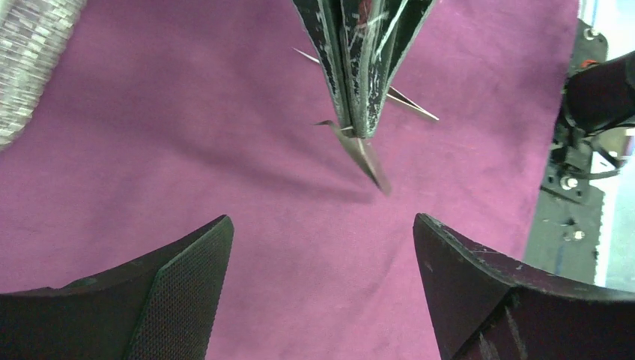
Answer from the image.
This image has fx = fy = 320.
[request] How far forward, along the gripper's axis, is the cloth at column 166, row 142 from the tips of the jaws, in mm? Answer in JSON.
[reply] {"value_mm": 71}
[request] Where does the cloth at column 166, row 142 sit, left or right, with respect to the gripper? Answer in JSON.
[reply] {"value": "left"}
